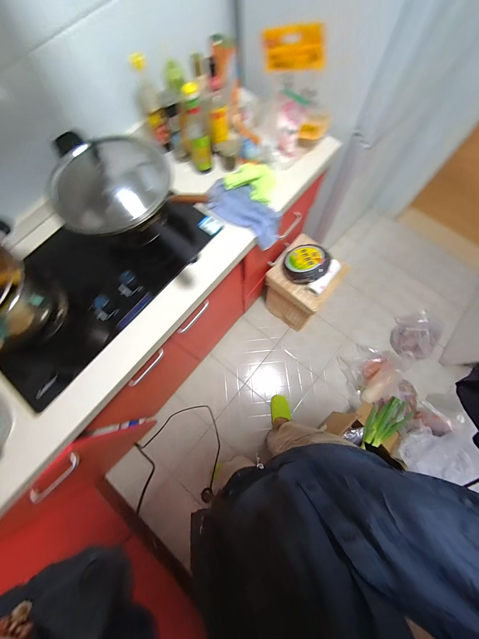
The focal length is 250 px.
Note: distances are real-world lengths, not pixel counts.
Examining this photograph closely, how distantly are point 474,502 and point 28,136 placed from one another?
1452 millimetres

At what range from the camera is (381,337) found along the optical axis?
155.5 cm

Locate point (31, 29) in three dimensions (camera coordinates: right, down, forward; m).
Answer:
(-0.640, -0.893, 0.760)

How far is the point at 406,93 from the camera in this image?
3.602 ft

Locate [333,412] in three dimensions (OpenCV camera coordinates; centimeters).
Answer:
(50.1, 49.7, 131.6)

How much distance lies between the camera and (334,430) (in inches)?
46.57

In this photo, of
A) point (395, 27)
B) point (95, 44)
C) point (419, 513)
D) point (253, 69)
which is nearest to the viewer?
point (419, 513)

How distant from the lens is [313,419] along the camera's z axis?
1372 millimetres

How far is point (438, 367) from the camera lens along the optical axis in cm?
134.6

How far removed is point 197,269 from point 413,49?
83.1cm

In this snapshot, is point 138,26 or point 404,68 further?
point 138,26

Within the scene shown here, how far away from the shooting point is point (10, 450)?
0.620 m

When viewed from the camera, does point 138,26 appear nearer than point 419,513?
No

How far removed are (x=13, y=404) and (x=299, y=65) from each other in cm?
123.1

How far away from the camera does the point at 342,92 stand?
2.662 ft

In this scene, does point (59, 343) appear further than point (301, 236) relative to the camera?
No

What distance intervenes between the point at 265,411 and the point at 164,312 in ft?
3.156

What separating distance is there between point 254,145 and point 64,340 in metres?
0.857

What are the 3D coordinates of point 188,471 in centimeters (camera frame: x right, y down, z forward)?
(-26.8, 79.9, 129.5)

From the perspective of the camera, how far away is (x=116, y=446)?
4.533 feet

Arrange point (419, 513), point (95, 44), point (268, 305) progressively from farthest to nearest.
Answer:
point (268, 305)
point (95, 44)
point (419, 513)

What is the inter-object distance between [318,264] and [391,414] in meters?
0.762

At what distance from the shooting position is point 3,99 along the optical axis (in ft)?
2.650
